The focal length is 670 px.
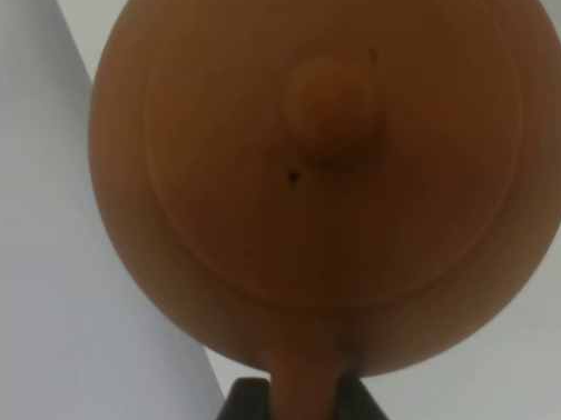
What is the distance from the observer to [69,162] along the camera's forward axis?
29.1 centimetres

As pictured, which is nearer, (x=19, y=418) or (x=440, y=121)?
(x=440, y=121)

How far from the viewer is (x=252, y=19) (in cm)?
11.0

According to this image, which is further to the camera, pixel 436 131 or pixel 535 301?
pixel 535 301

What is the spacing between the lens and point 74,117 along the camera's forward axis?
28.5 centimetres

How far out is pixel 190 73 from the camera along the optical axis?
111 millimetres

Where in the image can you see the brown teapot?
(330, 172)

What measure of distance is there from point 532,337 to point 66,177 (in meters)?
0.20

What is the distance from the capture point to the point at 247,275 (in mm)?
112

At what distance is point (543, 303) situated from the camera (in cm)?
22.5

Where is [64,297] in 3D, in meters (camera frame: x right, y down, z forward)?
(-0.098, 0.039, 0.306)

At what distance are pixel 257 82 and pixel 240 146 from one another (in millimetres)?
11

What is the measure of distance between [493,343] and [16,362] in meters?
0.21

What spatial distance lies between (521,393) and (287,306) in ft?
0.53

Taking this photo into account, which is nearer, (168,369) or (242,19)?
(242,19)

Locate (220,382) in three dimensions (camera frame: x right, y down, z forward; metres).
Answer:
(-0.028, 0.081, 0.315)

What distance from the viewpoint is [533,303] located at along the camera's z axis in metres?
0.23

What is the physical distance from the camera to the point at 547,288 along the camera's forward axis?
0.730 feet
